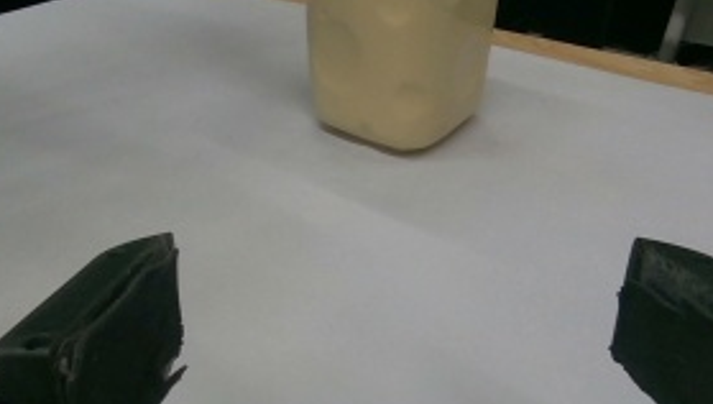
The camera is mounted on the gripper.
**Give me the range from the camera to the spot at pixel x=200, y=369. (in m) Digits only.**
0.191

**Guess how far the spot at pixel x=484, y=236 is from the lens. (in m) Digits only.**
0.252

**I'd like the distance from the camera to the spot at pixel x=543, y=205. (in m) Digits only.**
0.271

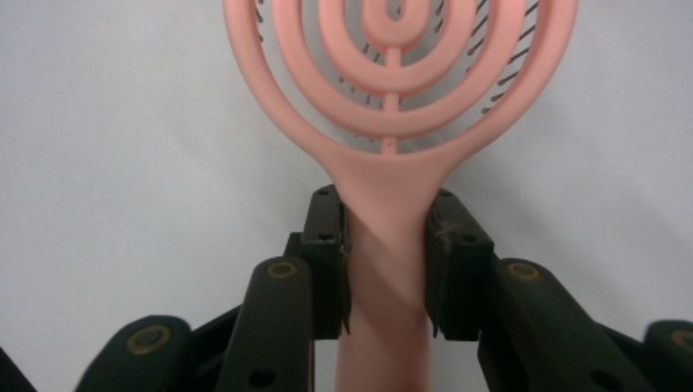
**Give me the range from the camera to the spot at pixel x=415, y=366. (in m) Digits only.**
0.087

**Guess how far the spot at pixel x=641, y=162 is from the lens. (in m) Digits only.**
0.143

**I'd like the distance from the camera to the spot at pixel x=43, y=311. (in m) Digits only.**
0.134

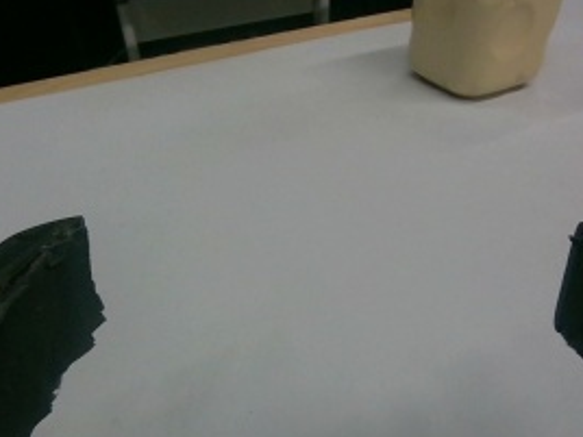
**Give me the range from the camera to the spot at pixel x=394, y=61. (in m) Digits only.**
0.427

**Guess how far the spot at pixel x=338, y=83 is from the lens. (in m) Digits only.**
0.390

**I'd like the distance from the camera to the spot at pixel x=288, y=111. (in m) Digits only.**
0.351

